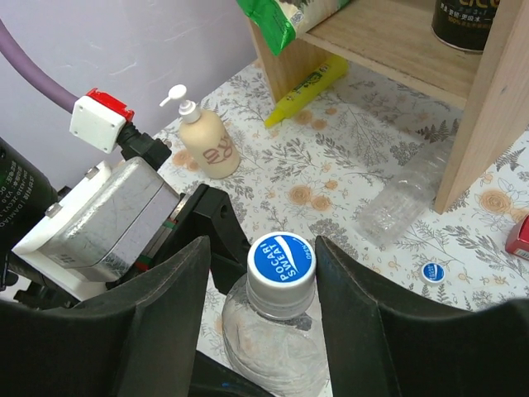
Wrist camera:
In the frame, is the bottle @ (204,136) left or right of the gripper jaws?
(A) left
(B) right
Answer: A
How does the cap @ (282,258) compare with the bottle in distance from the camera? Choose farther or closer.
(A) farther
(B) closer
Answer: B
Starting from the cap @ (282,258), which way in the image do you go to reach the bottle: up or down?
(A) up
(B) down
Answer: A
